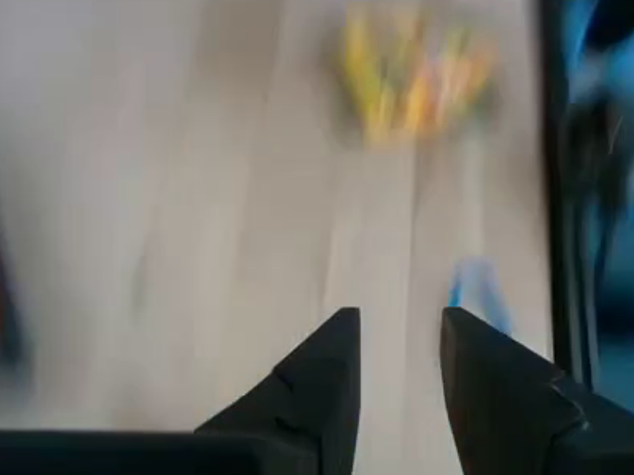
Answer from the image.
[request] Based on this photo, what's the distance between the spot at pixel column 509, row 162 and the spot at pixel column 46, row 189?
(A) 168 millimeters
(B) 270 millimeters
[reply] (B)
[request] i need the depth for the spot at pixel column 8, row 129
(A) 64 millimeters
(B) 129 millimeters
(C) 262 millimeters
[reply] (C)
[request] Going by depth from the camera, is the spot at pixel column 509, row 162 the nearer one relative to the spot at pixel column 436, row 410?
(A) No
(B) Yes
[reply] (A)
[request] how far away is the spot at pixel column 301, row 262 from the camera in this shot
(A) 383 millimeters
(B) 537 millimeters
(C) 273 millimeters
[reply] (C)
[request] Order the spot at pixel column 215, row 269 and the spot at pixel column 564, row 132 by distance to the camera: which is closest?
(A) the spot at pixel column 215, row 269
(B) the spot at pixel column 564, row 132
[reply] (A)
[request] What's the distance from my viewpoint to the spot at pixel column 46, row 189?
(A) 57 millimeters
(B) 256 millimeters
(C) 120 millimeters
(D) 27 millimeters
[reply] (B)
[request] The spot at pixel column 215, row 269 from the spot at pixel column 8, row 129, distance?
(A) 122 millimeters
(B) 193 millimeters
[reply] (A)
